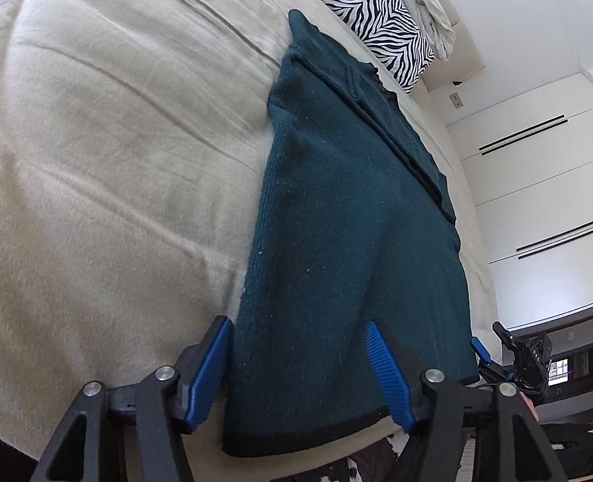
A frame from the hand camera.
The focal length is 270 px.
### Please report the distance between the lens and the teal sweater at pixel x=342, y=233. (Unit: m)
0.19 m.

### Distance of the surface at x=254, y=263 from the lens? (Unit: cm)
13 cm.

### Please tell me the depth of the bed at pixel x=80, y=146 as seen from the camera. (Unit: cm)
8 cm.

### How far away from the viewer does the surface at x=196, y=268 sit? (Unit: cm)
10 cm.

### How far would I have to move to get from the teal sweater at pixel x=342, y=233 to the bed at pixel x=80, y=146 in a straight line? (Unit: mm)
170 mm.

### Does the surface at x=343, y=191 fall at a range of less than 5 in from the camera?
No.

